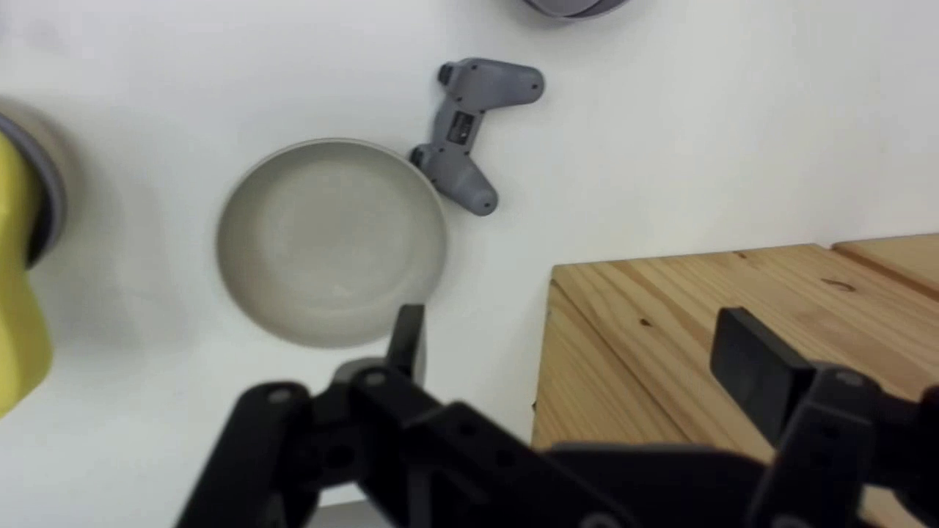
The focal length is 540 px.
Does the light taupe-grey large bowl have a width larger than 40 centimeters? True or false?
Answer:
False
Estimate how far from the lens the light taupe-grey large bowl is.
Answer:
Around 54.7 centimeters
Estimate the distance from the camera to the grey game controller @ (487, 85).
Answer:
Around 49.6 centimeters
